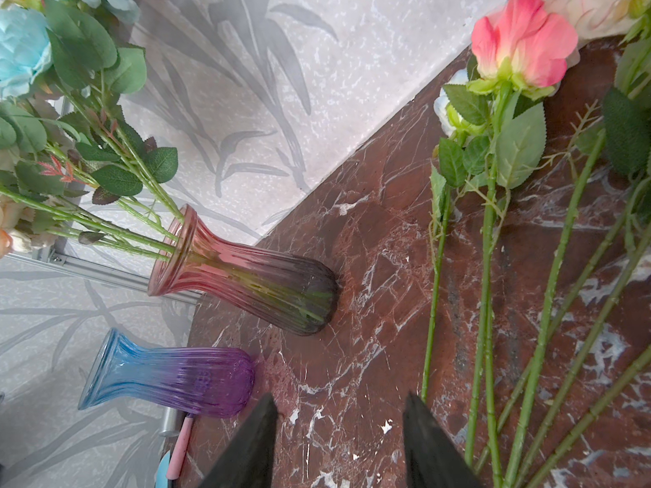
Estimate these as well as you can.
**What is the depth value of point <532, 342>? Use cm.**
The depth is 21.3 centimeters.

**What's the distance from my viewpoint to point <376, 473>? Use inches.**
I'd say 10.7 inches.

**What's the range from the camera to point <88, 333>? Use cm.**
77.3 centimeters, roughly.

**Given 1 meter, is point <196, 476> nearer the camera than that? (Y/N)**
Y

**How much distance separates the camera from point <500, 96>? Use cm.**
Roughly 25.1 centimeters.

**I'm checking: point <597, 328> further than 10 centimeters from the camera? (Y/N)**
Y

